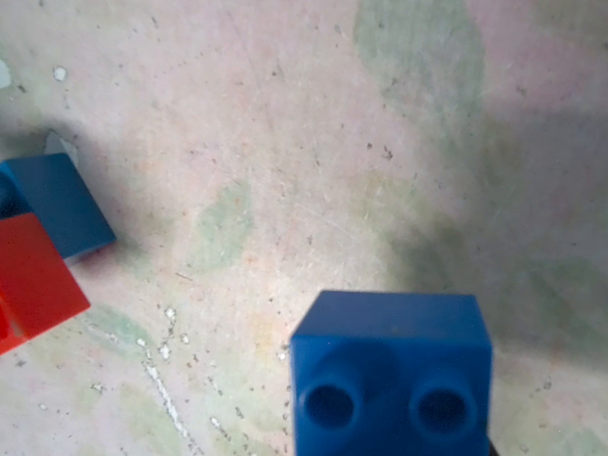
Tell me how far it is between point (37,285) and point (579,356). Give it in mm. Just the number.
158
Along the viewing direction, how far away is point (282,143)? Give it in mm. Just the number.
120
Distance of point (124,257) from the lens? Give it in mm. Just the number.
157
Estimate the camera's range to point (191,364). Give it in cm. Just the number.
15.9
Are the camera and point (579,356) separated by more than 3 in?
yep
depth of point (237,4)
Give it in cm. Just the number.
11.4
